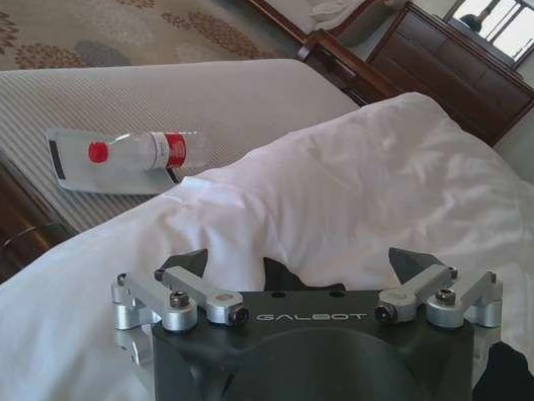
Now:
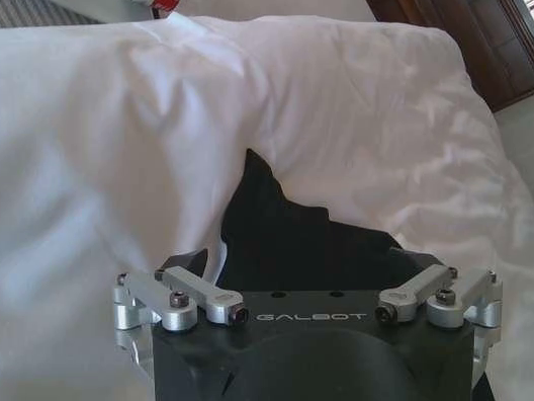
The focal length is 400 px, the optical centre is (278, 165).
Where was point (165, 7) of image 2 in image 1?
[176, 165]
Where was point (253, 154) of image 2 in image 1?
[269, 260]
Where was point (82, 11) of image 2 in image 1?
[118, 191]
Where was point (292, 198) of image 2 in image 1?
[311, 284]
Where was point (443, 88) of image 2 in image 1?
[428, 143]
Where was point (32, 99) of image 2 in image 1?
[120, 272]
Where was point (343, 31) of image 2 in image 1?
[316, 138]
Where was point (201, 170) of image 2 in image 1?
[234, 284]
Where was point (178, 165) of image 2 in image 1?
[217, 285]
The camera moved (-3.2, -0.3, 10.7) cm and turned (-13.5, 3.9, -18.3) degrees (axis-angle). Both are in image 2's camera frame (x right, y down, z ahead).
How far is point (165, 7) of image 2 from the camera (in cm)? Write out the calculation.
In image 1: (176, 165)
Lens distortion: small
Without the rotation = (176, 165) rotated by (13.5, -3.9, 18.3) degrees = (163, 31)
Parallax in y = 31 - 7 = 24 px
Pixels from centre = 31 - 165 = -134 px
Depth = (focal length * move down - pixels from centre * move ahead) / parallax = (400 * (-0.3) - (-134) * 10.7) / 24 = (-120 - (-1433.8)) / 24 = 1313.8 / 24 = 54.7 cm
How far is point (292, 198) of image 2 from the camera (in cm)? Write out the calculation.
In image 1: (311, 284)
Lens distortion: small
Without the rotation = (311, 284) rotated by (13.5, -3.9, 18.3) degrees = (260, 188)
Parallax in x = 260 - 292 = -32 px
Pixels from centre = 260 - 278 = -18 px
Depth = (focal length * move right - pixels from centre * move ahead) / parallax = (400 * (-3.2) - (-18) * 10.7) / (-32) = (-1280 - (-192.6)) / (-32) = -1087.4 / (-32) = 34.0 cm
